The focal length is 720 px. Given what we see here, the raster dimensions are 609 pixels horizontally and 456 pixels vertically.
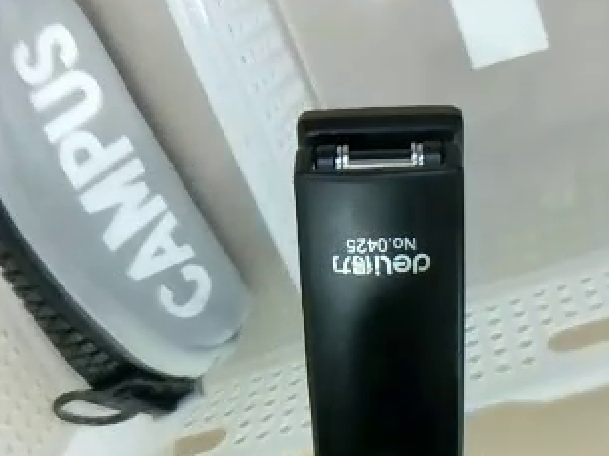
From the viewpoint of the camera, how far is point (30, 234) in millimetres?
271

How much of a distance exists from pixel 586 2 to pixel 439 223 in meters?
0.231

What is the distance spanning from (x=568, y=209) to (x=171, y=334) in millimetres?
192

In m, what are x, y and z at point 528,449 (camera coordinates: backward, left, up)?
(-0.384, -0.127, -0.125)

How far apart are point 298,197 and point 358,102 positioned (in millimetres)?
220

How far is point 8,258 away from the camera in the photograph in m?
0.268

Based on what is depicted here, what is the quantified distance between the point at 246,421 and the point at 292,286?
0.072 meters

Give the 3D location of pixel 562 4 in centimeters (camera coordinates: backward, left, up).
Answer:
(-29.3, -11.0, 10.0)

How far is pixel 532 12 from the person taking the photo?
0.974 feet

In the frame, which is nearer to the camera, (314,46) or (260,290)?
(314,46)

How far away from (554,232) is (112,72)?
22.2 centimetres

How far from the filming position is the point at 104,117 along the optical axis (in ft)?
1.042

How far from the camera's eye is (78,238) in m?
0.295

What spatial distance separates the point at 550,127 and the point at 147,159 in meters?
0.185

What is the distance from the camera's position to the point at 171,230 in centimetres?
33.6

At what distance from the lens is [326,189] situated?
0.110m

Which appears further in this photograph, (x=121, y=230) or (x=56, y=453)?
(x=56, y=453)

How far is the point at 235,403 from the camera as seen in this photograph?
1.197 ft

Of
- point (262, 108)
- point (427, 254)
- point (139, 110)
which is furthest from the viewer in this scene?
point (139, 110)

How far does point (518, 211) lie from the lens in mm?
331

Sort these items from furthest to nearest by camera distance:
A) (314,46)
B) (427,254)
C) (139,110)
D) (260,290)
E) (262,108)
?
(260,290) > (139,110) > (314,46) > (262,108) > (427,254)

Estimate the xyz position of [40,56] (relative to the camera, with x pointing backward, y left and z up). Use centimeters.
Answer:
(-29.4, 11.5, 7.5)

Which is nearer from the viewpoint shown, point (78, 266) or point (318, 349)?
point (318, 349)
